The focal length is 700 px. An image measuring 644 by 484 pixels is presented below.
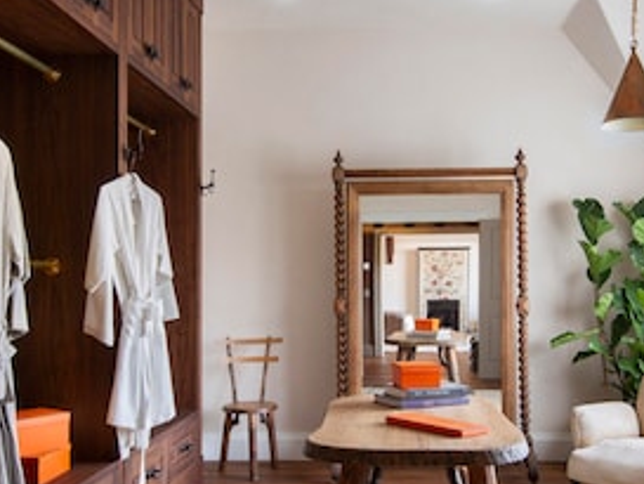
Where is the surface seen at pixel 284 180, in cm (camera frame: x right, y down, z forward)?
(-24, -41, 494)

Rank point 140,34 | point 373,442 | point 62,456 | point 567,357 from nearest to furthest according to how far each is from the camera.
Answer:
1. point 373,442
2. point 62,456
3. point 140,34
4. point 567,357

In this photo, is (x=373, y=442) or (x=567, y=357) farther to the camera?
(x=567, y=357)

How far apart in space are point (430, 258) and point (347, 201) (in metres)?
0.66

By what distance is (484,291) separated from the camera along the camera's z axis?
4554mm

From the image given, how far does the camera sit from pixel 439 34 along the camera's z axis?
4904 mm

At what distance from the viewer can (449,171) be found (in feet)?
14.7

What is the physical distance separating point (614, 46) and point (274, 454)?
3.36 m

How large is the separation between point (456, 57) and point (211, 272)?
7.42 feet

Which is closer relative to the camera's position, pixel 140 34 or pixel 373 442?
pixel 373 442

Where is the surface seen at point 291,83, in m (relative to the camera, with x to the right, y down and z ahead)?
(-0.19, -1.08, 4.99)

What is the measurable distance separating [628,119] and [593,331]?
5.68 ft

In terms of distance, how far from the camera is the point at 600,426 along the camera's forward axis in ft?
11.5

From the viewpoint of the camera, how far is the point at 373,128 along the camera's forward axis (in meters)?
4.90

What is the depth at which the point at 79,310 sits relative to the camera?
312 cm

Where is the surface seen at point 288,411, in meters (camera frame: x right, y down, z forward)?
(-0.22, 1.20, 4.86)

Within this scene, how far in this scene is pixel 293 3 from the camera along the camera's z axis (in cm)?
458

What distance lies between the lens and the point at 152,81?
11.9 ft

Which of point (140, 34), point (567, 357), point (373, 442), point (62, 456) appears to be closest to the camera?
point (373, 442)

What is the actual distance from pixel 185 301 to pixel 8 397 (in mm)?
2159

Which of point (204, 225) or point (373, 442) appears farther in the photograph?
point (204, 225)

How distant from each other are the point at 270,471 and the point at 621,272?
2.71 meters

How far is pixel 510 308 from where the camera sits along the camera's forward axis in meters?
4.44
